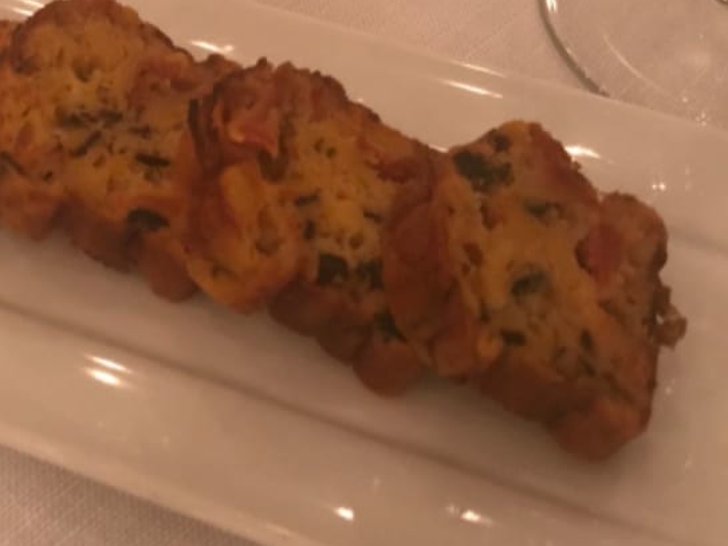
Input: Depth estimate for the savory cake at pixel 532,286, please. I need it in inches. Tell me briefly.
Output: Around 11.6 in.
Input: Depth of the point at 114,274 from the viewer? I need it in inches. Tell me briefly.
Output: 12.6 in or so.
Input: The point at 378,177: more than 30 in from the lens or not? (yes/no)
Output: No.
Input: Camera-to-point at 247,289 range? I need it in inches. Tell me briefly.
Output: The depth is 11.5 in.
